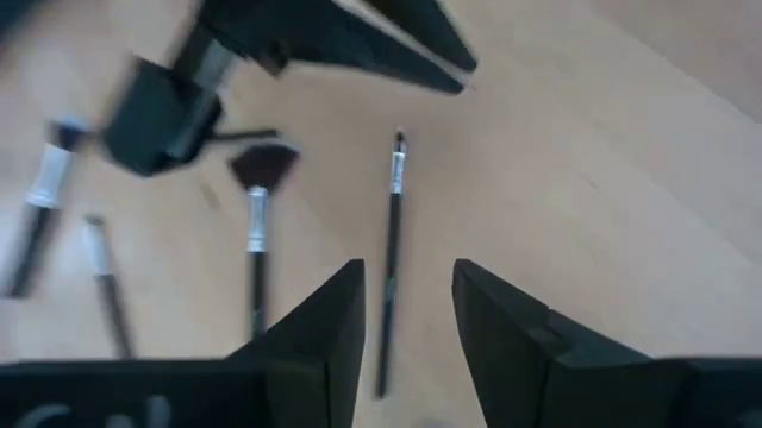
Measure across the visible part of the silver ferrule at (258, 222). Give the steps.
Real span ≈ 4.3 cm
Endpoints: (258, 187), (258, 251)
Apparent span = 251 − 187 = 64 px
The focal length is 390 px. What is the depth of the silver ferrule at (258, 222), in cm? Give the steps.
Depth = focal length × real span / apparent span = 390 × 4.3 / 64 = 26.2 cm
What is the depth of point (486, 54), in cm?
23.4
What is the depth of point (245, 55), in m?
0.145
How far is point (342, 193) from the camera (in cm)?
24.3
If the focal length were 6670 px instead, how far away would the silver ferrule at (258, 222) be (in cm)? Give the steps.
Depth = focal length × real span / apparent span = 6670 × 4.3 / 64 = 448.1 cm
